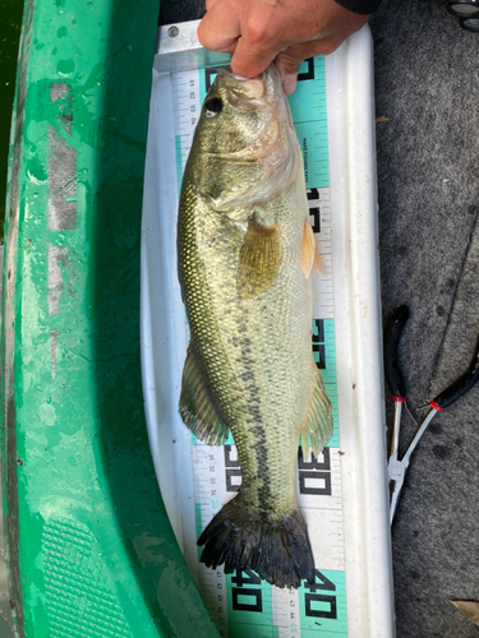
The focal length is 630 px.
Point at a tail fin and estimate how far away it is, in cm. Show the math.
Location: (259, 545)
Endpoints: (205, 530), (313, 560)
Apparent span = sqrt((313 - 205)**2 + (560 - 530)**2) = 112 px
Physical span ~ 9.3 cm
Depth = focal length * physical span / apparent span = 630 * 9.3 / 112 = 52.3 cm
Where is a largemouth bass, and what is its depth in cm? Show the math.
Location: (250, 322)
Endpoints: (235, 77), (270, 582)
Apparent span = sqrt((270 - 235)**2 + (582 - 77)**2) = 506 px
Physical span ~ 38.6 cm
Depth = focal length * physical span / apparent span = 630 * 38.6 / 506 = 48.1 cm
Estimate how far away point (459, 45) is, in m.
0.588
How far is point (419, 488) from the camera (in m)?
0.608
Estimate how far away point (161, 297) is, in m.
0.565
